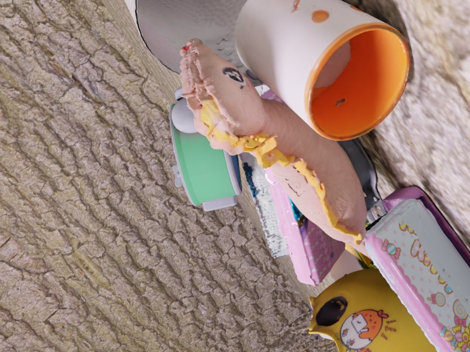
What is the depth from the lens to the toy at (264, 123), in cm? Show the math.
Opposite edges: (188, 42), (368, 255)
True size across the line of sight ~ 22.8 cm
Size in pixels = sqrt((368 - 188)**2 + (255 - 42)**2) = 279 px
Focal length ~ 550 px
Distance from the camera = focal length * true size / size in pixels = 550 * 22.8 / 279 = 44.9 cm
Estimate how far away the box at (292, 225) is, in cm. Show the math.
Opposite edges: (240, 155), (342, 255)
True size across the line of sight ~ 16.4 cm
Size in pixels = sqrt((342 - 240)**2 + (255 - 155)**2) = 143 px
Distance from the camera = focal length * true size / size in pixels = 550 * 16.4 / 143 = 63.1 cm
